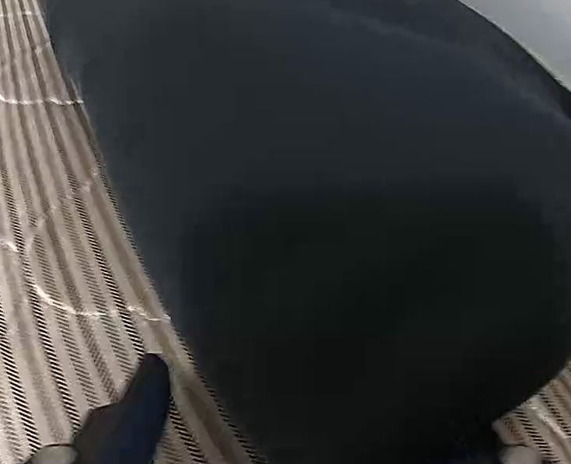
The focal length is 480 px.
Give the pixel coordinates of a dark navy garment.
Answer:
(332, 207)

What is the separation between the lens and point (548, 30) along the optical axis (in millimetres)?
518

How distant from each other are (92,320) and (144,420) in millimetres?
80

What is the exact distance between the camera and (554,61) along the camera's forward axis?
1.737 ft

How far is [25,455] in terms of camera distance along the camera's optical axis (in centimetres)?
12.3

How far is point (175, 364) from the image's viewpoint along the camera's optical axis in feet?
0.515

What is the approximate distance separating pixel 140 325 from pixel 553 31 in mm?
610

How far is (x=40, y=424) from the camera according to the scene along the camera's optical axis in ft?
0.431

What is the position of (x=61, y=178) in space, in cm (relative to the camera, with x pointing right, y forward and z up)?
(-10.4, 20.4, 2.5)

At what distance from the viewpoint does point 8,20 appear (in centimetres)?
30.8

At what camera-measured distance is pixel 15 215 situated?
0.184m

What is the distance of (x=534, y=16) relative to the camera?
526 millimetres

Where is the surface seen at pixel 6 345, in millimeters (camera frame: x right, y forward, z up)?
(-100, 147, -40)
